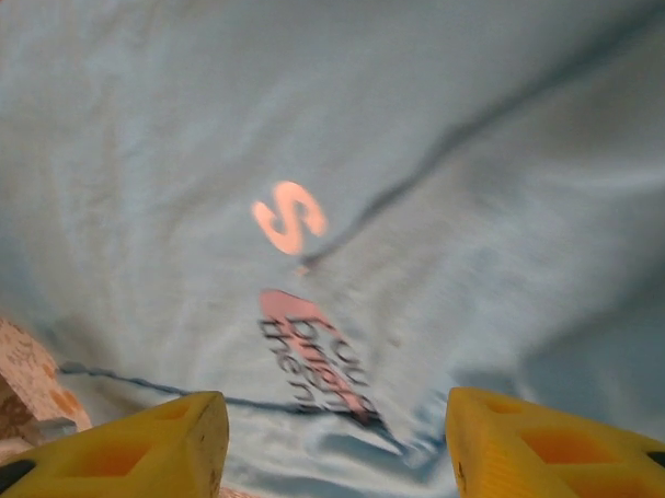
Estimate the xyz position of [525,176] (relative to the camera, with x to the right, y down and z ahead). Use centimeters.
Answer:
(5.6, -2.1, 12.3)

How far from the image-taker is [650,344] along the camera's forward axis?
5.01 inches

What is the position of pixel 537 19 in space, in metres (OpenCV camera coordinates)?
(0.051, -0.057, 0.104)

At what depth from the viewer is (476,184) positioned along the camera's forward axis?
13.1cm

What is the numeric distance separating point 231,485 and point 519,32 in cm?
36.2

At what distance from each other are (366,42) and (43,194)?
243 millimetres

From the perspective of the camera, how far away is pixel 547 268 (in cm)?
13.2

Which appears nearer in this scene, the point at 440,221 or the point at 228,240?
the point at 440,221

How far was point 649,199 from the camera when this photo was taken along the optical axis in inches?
4.34

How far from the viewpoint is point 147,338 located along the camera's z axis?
29.2cm

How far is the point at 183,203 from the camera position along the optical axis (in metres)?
0.204

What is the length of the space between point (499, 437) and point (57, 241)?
31.1 cm

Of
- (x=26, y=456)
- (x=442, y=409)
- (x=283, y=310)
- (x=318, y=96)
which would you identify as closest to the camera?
(x=26, y=456)

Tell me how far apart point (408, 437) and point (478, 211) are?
123 millimetres

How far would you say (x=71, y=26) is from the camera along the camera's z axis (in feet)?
0.609

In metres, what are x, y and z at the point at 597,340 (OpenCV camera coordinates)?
(0.084, 0.029, 0.135)

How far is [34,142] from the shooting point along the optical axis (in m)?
0.246

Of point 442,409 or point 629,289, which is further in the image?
point 442,409

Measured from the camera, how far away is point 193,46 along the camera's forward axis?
15.9 cm

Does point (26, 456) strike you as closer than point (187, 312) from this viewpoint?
Yes

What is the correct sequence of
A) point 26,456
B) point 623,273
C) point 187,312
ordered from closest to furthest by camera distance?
1. point 26,456
2. point 623,273
3. point 187,312

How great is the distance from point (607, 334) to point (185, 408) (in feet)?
0.409

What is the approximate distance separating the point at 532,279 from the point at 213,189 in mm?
134
